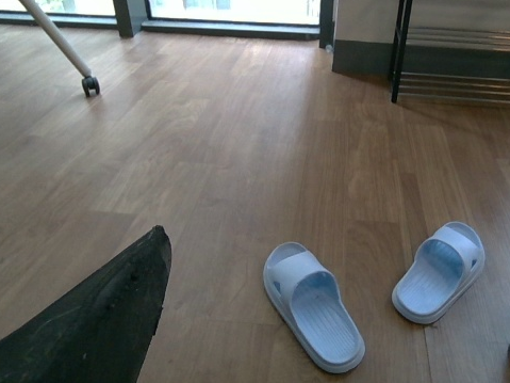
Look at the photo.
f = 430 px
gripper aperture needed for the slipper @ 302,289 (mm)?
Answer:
roughly 94 mm
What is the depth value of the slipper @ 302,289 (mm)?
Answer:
About 663 mm from the camera.
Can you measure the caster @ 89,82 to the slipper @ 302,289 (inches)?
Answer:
It comes to 41.4 in.
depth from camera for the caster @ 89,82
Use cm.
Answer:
It's 134.3 cm away.
